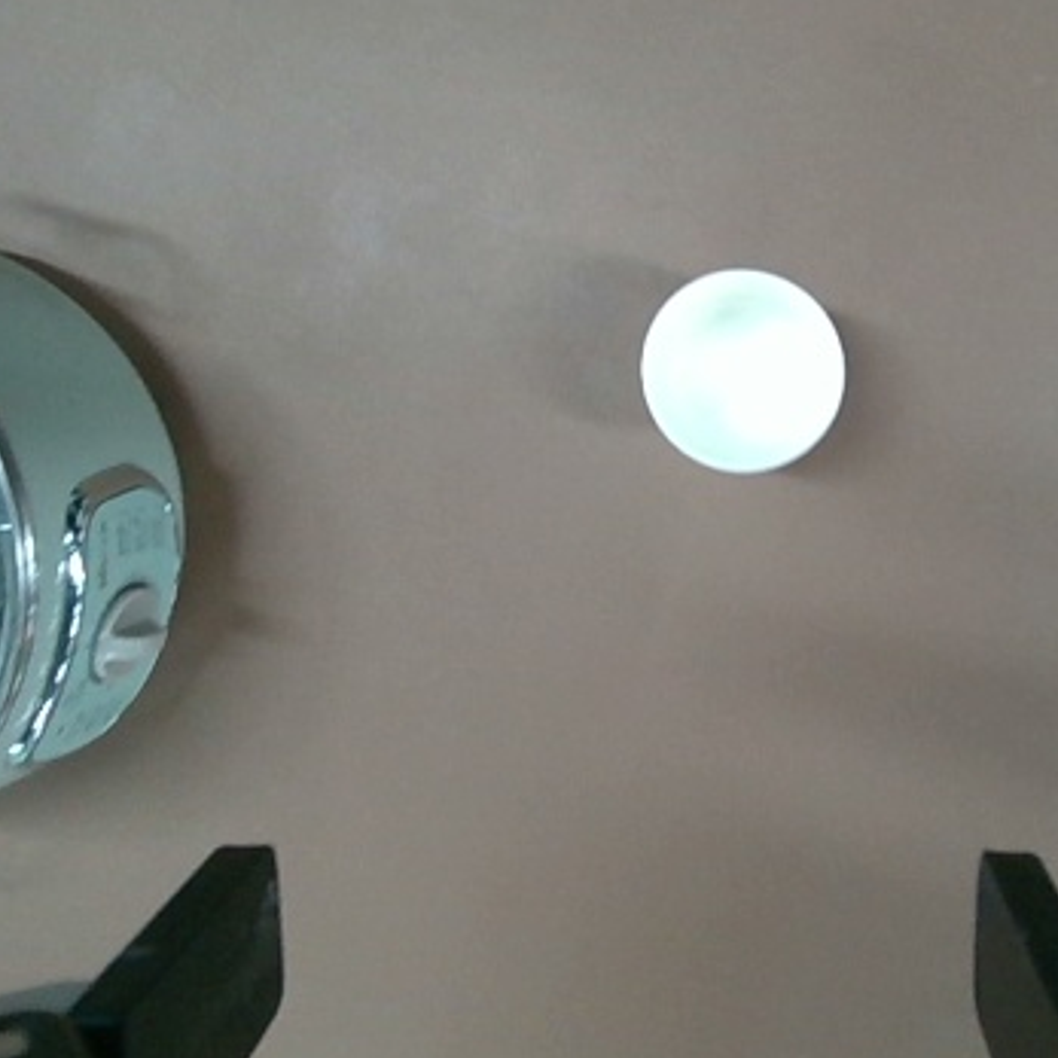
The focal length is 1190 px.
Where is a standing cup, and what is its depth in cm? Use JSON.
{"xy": [742, 370], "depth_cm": 46.7}
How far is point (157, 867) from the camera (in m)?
0.566
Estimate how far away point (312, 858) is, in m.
0.564
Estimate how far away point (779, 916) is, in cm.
56.2
